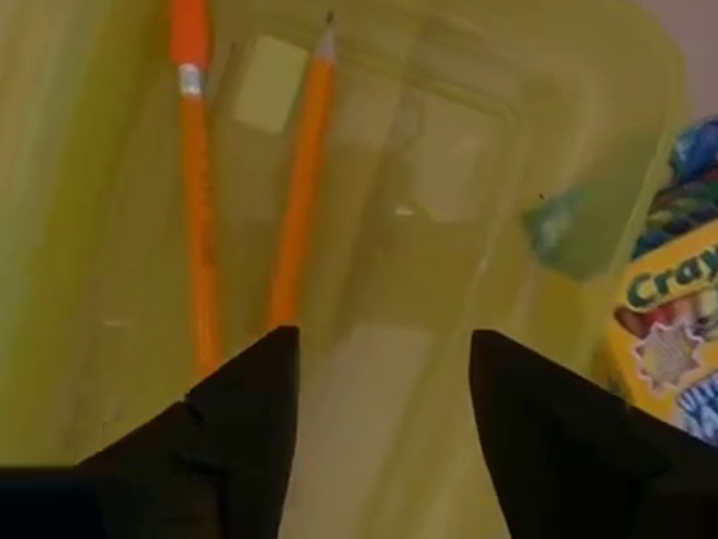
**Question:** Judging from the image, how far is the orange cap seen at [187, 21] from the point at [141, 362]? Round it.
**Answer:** Best guess: 10cm.

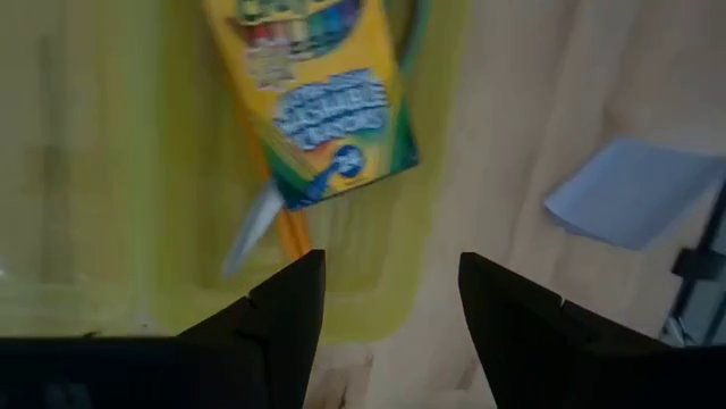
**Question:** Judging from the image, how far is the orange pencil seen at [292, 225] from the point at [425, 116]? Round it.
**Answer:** Best guess: 10cm.

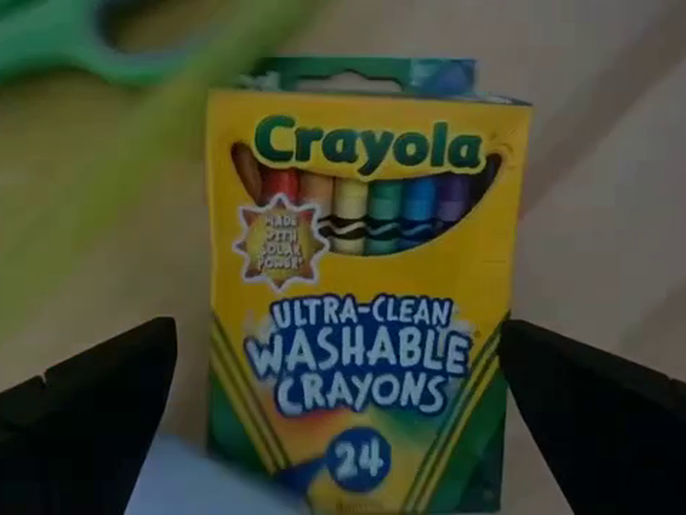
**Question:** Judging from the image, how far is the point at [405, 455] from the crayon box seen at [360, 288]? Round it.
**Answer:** Best guess: 4cm.

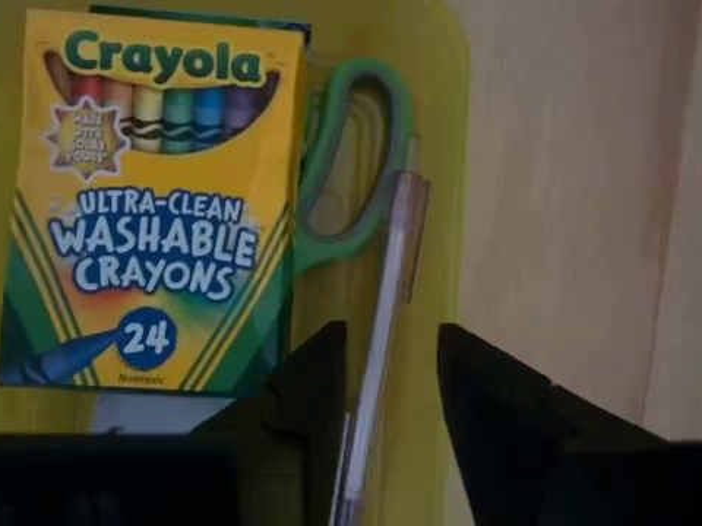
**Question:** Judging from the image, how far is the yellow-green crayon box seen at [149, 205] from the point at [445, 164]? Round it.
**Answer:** Best guess: 10cm.

